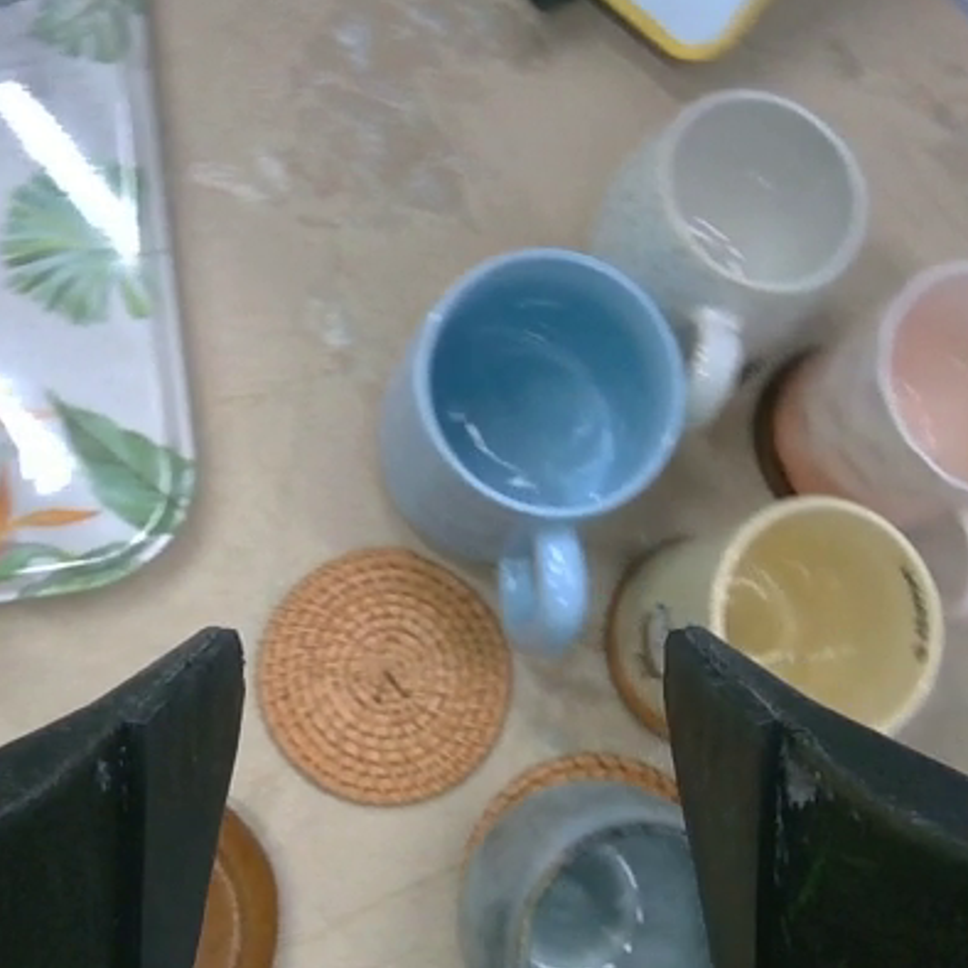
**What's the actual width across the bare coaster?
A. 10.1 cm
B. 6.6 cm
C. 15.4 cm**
A

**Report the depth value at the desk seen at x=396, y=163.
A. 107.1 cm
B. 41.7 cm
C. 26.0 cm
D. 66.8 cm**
B

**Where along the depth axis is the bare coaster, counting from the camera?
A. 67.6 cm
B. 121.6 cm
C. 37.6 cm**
C

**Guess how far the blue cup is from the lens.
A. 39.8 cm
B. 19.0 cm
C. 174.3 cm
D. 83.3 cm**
A

